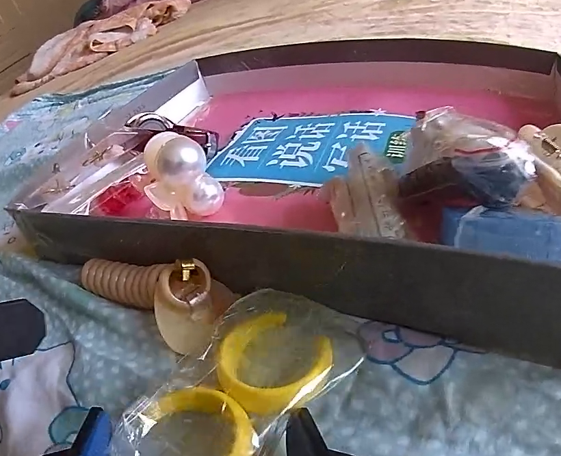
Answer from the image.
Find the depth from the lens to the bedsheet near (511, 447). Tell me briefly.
Around 10.0 centimeters.
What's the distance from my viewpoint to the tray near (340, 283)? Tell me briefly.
Roughly 13.4 centimeters from the viewpoint.
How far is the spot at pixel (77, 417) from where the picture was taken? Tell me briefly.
13.6 centimeters from the camera.
